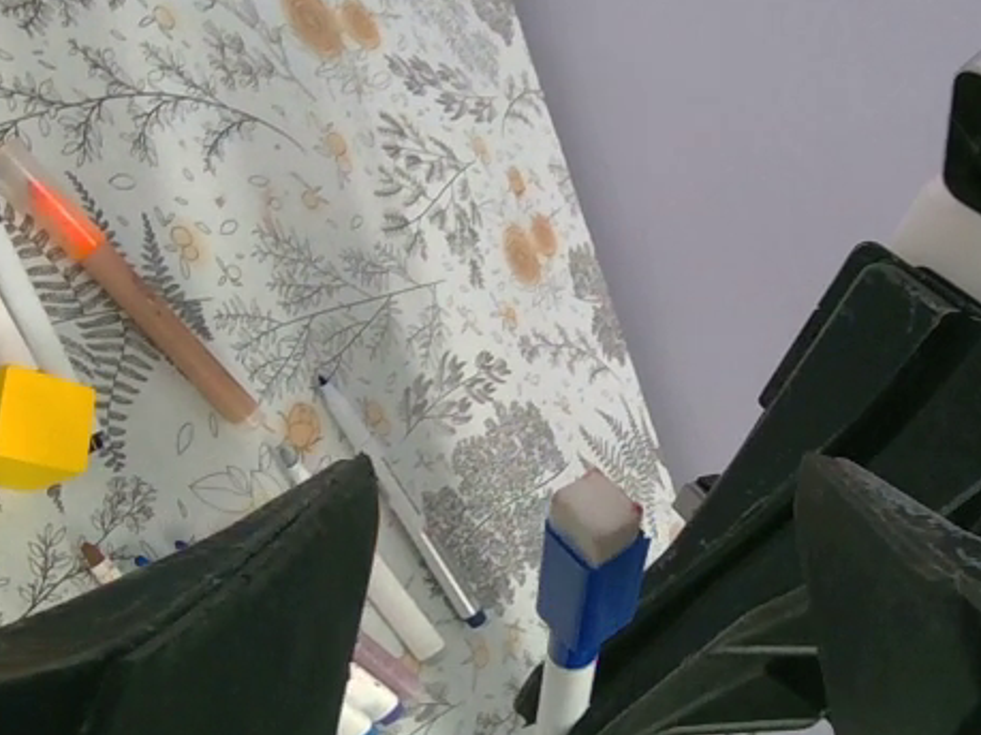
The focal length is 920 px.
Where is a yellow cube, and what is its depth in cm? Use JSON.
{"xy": [24, 411], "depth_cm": 23.8}
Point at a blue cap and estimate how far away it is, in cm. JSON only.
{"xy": [584, 592], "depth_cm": 14.0}
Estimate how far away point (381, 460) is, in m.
0.383
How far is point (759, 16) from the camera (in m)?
0.625
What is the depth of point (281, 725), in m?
0.097
